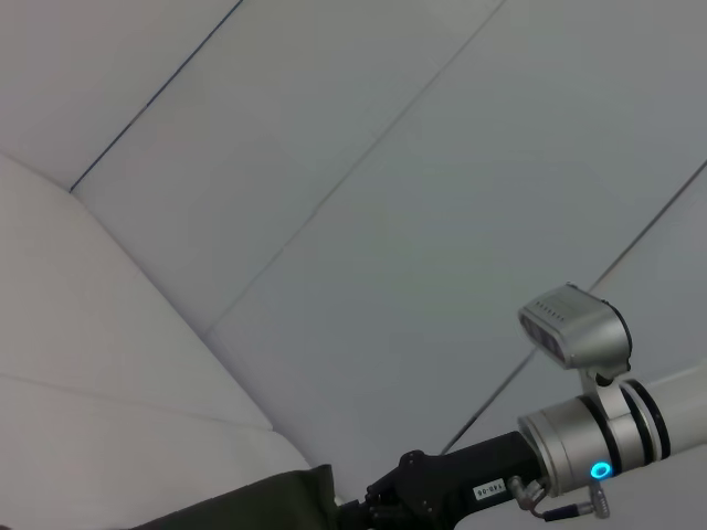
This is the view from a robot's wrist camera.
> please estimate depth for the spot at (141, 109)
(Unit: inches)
About 45.7 in.
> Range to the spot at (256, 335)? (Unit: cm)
About 98.4 cm.
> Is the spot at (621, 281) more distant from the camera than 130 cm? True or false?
False.
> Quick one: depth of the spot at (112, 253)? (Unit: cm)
About 104.0 cm.
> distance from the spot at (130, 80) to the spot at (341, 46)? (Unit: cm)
About 34.7 cm.
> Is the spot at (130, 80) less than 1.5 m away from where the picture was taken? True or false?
True.
